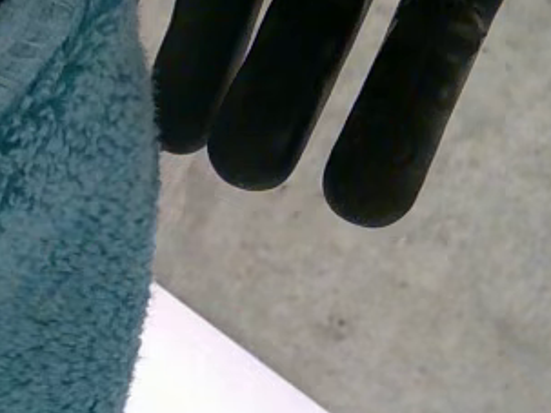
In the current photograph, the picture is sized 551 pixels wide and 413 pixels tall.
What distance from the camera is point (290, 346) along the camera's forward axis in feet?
2.29

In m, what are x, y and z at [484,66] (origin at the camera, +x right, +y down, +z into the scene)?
(0.170, -0.116, 0.630)

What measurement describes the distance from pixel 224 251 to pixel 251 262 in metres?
0.03

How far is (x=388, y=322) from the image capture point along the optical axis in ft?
2.21

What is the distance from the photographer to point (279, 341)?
0.70 m

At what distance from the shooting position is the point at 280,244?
0.69 m

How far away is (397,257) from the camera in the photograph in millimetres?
665

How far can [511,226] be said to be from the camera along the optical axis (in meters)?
0.64

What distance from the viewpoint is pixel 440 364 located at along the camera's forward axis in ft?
2.18

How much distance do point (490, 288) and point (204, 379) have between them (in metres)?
0.26

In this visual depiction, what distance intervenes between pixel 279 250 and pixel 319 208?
56mm

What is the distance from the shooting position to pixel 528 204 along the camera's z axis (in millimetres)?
633

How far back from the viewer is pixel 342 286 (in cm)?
68.0

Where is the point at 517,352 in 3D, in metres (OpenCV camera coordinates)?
(0.201, 0.123, 0.647)

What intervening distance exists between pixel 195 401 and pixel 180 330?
9.1 centimetres

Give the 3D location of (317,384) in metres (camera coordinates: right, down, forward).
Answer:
(0.037, 0.169, 0.696)
